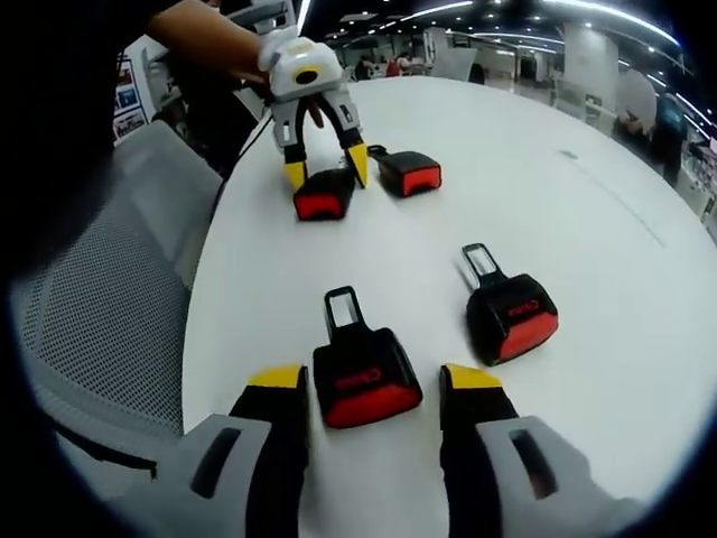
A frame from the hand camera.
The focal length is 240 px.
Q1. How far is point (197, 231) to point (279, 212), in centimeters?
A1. It comes to 18.9cm.

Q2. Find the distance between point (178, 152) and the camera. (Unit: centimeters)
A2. About 27.9cm.

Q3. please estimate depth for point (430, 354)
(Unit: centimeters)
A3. Around 13.5cm.

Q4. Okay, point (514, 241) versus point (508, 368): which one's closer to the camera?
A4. Point (508, 368).

